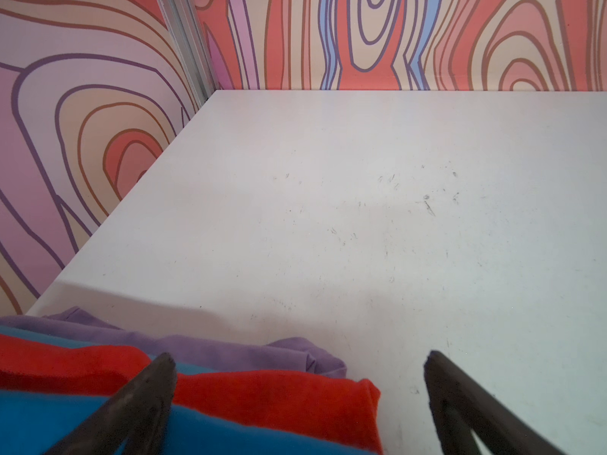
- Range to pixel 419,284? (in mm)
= 185
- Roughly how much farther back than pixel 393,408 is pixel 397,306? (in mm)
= 34
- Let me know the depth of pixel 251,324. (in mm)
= 178
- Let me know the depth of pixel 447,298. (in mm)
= 177
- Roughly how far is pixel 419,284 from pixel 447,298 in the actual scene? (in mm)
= 19
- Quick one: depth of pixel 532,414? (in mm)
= 136
